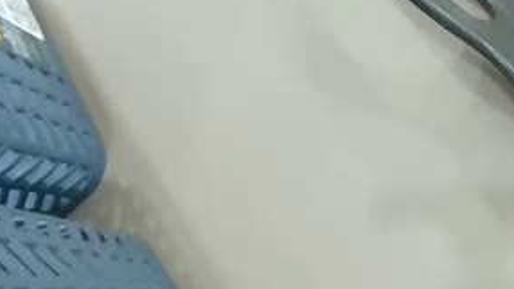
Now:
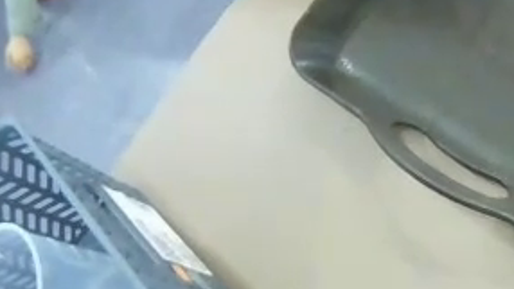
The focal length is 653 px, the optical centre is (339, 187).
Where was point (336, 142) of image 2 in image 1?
out of view
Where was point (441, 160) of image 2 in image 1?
out of view
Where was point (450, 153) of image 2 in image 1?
out of view
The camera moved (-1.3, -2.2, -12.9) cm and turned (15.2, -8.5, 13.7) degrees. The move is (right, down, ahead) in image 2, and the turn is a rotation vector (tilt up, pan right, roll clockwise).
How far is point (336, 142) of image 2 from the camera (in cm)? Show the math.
Match in image 1: out of view, so can't triangulate
Depth ≈ 43.5 cm
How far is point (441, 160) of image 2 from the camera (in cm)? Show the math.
Match in image 1: out of view, so can't triangulate
Depth ≈ 39.7 cm
